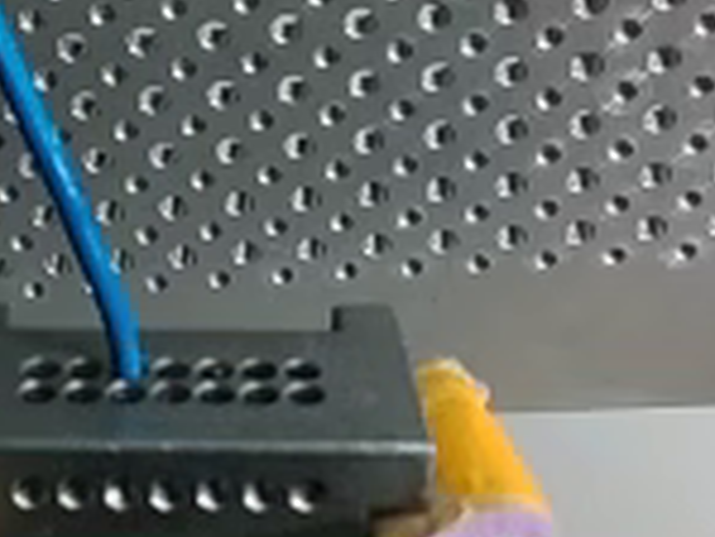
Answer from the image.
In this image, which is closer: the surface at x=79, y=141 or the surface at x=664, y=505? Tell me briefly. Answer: It looks like the surface at x=79, y=141 is nearer.
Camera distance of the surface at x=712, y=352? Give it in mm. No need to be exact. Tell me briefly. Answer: It's roughly 462 millimetres from the lens.
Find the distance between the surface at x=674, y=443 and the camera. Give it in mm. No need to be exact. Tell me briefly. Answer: Somewhere near 567 millimetres.
